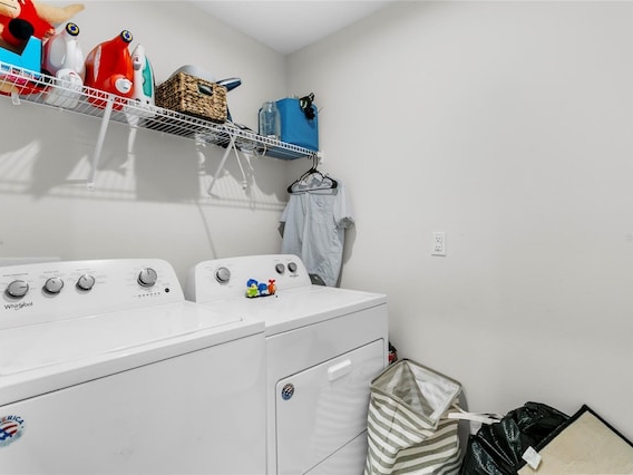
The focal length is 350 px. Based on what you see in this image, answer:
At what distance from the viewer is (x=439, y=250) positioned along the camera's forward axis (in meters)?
1.71

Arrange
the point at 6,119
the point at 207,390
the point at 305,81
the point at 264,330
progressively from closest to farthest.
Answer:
the point at 207,390, the point at 264,330, the point at 6,119, the point at 305,81

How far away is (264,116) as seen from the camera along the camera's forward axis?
83.7 inches

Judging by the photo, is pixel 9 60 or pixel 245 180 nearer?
pixel 9 60

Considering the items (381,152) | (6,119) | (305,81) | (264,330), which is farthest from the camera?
(305,81)

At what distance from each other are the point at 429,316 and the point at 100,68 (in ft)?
5.80

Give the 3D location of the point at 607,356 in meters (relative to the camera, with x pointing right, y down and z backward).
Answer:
(1.06, 0.43, -1.30)

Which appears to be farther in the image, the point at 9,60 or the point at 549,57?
the point at 549,57

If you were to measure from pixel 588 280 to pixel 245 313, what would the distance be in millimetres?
1277

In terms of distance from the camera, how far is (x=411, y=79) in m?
1.82

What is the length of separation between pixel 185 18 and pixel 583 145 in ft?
6.35

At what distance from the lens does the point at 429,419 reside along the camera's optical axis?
4.30ft

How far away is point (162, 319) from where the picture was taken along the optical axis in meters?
1.12

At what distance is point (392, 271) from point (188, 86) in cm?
131

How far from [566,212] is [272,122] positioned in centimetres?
153

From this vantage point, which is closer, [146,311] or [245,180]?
[146,311]

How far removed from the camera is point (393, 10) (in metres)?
1.90

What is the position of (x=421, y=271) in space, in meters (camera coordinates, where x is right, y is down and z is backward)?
(0.53, 0.17, -1.77)

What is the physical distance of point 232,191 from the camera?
80.4 inches

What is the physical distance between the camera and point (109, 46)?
1.32m

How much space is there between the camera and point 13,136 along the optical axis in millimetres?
1318

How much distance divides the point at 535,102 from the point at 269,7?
1412 millimetres

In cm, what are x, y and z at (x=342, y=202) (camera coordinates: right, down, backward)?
(15, -20, -199)
